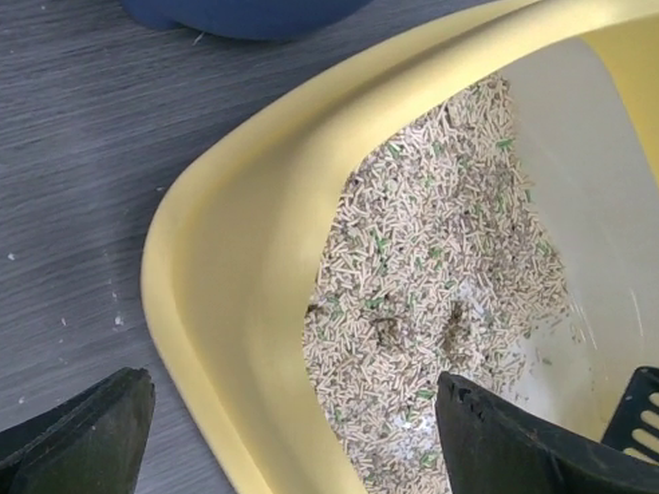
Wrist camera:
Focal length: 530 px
Forward distance along the approach axis, fingertips to the bin near (x=618, y=75)?
[A] 0.568 metres [B] 1.008 metres [C] 0.320 metres [D] 0.180 metres
-> [D] 0.180 metres
how much left or right till im lined up with the bin near (x=618, y=75)
[A] right: 0.163 metres [B] left: 0.163 metres
-> [A] right: 0.163 metres
